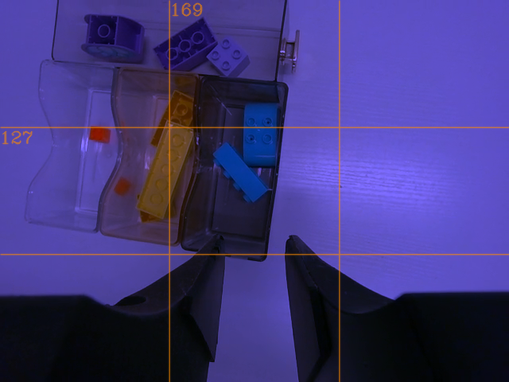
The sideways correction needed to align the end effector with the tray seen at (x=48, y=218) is 21.5 centimetres left.
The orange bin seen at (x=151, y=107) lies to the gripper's left.
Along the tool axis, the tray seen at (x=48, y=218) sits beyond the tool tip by 11.5 centimetres.
